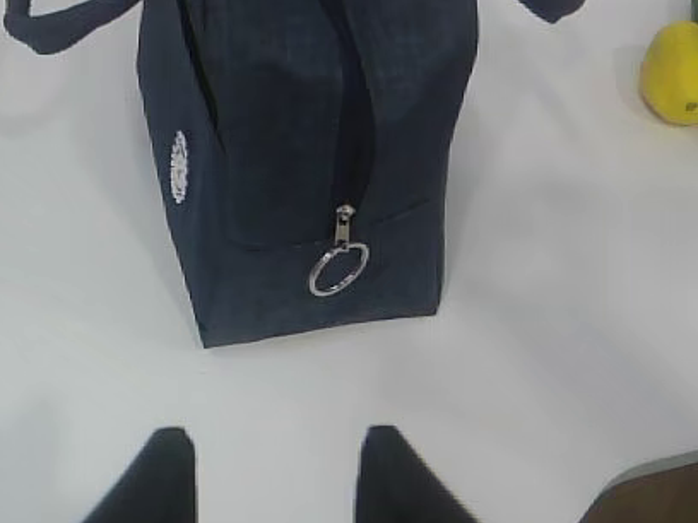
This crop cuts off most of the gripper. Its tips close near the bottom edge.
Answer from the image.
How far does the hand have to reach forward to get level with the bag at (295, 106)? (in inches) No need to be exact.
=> approx. 8 inches
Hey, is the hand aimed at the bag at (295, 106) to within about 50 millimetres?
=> yes
